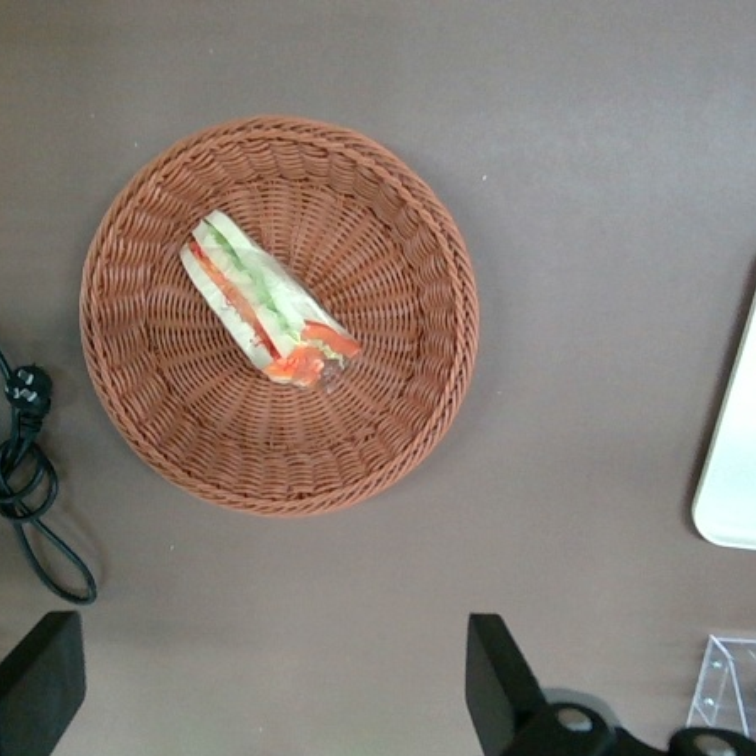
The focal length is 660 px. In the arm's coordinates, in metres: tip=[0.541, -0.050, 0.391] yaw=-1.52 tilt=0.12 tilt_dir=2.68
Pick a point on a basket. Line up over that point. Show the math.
Basket: at (318, 193)
Spot straight below the gripper: (337, 352)
Offset right in the image ~ -0.013 m
Offset up in the image ~ 0.124 m
Image right, in the arm's axes = (cos(yaw), sin(yaw)) = (cos(-1.52), sin(-1.52)) = (0.051, -0.999)
Image up, in the arm's axes = (-sin(yaw), cos(yaw)) = (0.999, 0.051)
Move = offset right * image right + offset up * image up = -0.013 * (0.051, -0.999) + 0.124 * (0.999, 0.051) = (0.123, 0.019) m
Goal = tip + move = (0.541, -0.050) + (0.123, 0.019) = (0.664, -0.031) m
Length of the move = sqrt(0.123**2 + 0.019**2) = 0.124 m
Lined up already (within 0.02 m)? 0.124 >= 0.02, so no
